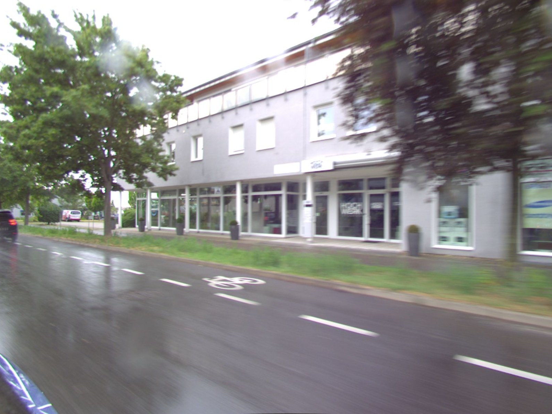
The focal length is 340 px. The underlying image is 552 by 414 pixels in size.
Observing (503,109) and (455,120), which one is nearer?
(503,109)

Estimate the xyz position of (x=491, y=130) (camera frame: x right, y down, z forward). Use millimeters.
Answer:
(3293, -1134, 5117)

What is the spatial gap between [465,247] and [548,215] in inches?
94.7

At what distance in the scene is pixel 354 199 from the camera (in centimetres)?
1814

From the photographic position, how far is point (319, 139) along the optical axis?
15.1 meters

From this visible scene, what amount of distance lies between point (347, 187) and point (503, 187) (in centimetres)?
813

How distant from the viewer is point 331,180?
17209mm

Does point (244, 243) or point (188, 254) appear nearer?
point (188, 254)

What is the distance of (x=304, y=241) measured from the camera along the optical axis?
17.1m

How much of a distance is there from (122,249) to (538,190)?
47.1 ft

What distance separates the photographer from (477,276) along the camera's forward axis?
1050 centimetres

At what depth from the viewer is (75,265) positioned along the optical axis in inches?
413

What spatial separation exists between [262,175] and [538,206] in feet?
37.3

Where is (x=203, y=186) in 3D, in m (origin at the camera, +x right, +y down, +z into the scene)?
(-4.48, -1.23, 21.54)

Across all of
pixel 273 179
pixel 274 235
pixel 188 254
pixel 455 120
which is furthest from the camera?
pixel 274 235

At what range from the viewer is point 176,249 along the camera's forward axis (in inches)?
488

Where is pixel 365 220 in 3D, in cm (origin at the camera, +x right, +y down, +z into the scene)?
(507, 77, 1916)

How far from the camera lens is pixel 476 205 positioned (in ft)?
41.7

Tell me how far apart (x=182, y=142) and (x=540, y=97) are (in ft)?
68.0

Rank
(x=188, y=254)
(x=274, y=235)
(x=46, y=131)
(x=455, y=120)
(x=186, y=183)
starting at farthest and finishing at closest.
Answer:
(x=186, y=183)
(x=274, y=235)
(x=46, y=131)
(x=188, y=254)
(x=455, y=120)

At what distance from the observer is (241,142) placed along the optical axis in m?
18.7

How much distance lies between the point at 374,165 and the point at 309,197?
6431mm

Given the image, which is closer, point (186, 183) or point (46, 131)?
point (46, 131)
